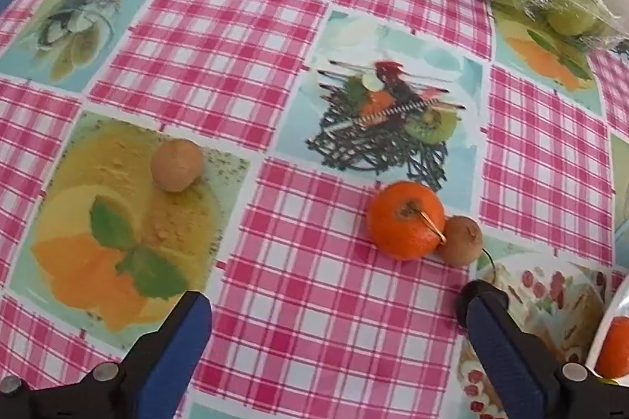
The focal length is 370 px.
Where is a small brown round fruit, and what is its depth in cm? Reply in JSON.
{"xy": [177, 161], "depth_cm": 16.2}
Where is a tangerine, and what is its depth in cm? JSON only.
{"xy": [397, 228], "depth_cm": 16.1}
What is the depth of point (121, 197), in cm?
17.0
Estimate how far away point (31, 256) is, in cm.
14.9
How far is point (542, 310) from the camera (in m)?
0.189
